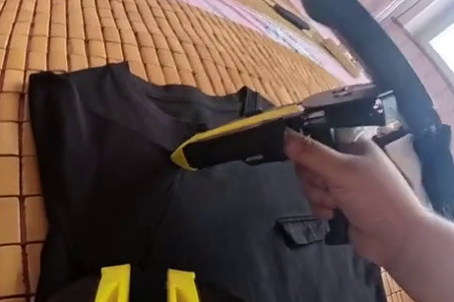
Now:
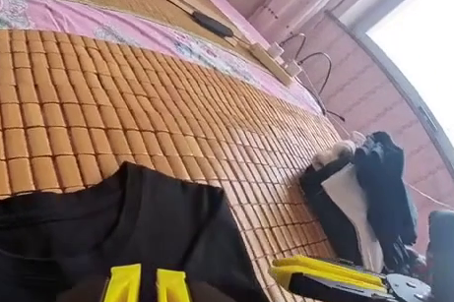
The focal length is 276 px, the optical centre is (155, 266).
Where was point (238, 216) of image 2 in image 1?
hidden
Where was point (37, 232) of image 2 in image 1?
[194, 111]
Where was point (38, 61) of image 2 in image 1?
[171, 16]
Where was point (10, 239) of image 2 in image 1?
[174, 110]
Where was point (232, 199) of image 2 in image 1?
hidden
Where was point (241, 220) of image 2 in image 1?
hidden
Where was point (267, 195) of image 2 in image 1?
hidden
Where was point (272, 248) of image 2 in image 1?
hidden
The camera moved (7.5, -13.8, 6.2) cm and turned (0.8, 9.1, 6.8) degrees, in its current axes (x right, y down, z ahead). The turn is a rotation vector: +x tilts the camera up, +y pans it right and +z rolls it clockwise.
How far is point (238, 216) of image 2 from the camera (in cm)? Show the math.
In image 1: hidden, so can't triangulate
Depth ≈ 35.0 cm
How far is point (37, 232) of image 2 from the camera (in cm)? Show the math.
In image 1: (194, 111)
Lens distortion: too large to triangulate
Depth ≈ 21.4 cm
